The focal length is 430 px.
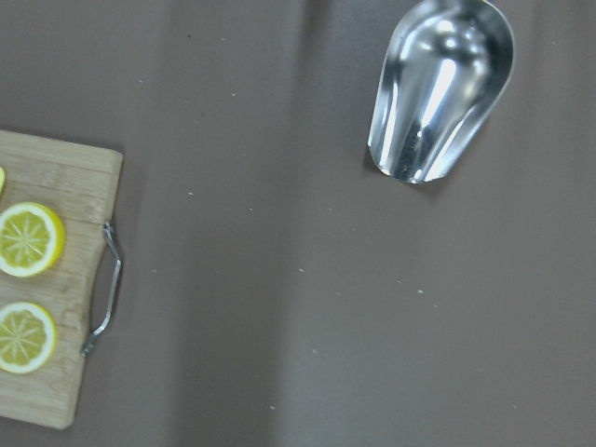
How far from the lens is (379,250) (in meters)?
0.371

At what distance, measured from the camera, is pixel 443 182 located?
372 mm

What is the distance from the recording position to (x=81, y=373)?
0.370 m

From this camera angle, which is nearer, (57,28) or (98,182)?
(98,182)

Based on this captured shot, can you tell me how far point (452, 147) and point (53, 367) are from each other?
0.379 meters

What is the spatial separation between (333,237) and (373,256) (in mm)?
38

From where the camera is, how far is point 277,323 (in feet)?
1.216

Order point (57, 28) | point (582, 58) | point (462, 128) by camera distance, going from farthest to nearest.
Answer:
point (57, 28) → point (582, 58) → point (462, 128)

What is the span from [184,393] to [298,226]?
17.4 cm

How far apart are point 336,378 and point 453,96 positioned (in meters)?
0.255

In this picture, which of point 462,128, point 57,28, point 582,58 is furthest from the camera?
point 57,28

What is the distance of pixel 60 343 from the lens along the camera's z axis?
0.361m

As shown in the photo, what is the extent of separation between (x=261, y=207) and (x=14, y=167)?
0.218 m

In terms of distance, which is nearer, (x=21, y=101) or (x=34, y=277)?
(x=34, y=277)

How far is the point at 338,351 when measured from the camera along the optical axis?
0.367 m

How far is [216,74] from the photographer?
387 mm

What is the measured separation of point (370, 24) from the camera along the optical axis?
15.10 inches

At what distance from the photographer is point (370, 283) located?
1.212ft

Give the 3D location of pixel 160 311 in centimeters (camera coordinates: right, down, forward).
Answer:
(-12.1, 7.8, 37.6)

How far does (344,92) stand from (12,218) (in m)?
0.299

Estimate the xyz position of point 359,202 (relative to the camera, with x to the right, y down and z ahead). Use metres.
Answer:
(0.053, -0.017, 0.374)

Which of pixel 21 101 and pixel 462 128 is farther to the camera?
pixel 21 101

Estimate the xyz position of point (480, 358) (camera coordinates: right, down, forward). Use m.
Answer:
(0.152, 0.115, 0.361)
